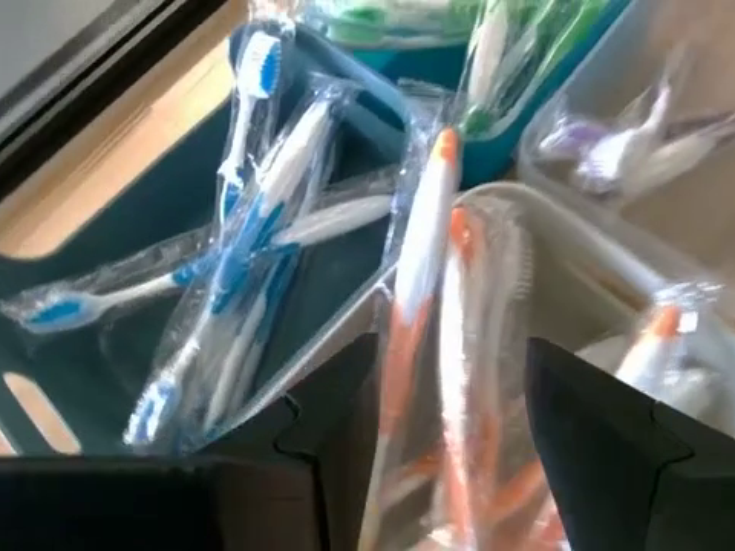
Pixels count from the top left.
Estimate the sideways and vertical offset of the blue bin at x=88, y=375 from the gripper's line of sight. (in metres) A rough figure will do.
left: 0.15, down: 0.06
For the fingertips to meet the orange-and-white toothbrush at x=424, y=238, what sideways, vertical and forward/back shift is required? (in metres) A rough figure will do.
left: 0.00, up: 0.01, forward: 0.08
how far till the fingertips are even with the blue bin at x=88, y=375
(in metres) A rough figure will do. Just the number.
0.10
